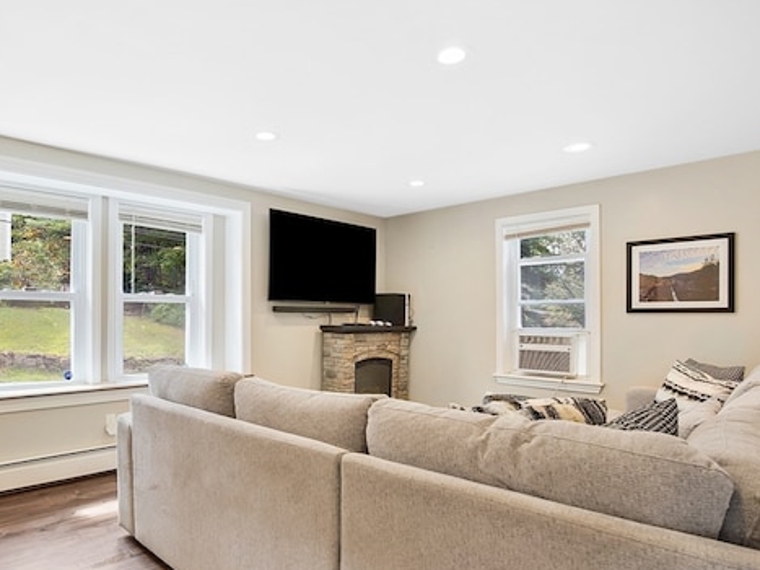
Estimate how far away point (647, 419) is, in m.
1.515
